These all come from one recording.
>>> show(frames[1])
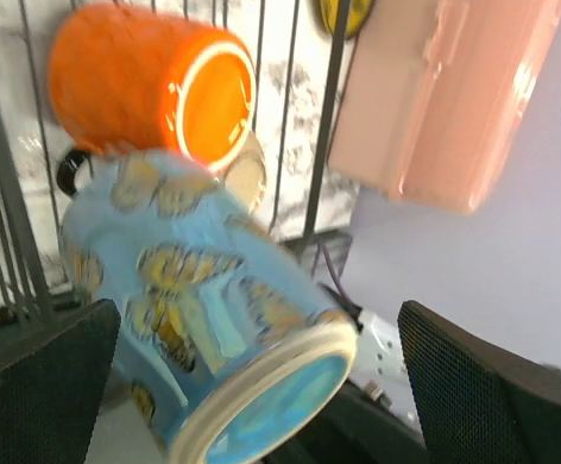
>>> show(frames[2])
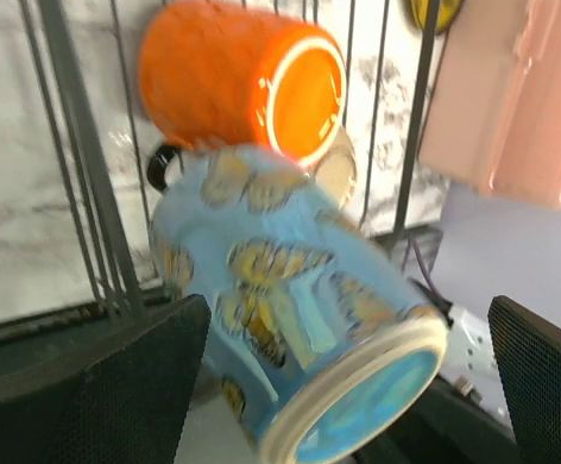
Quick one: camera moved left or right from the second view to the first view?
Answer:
right
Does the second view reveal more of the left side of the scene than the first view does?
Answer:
yes
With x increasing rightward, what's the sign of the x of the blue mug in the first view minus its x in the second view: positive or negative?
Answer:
negative
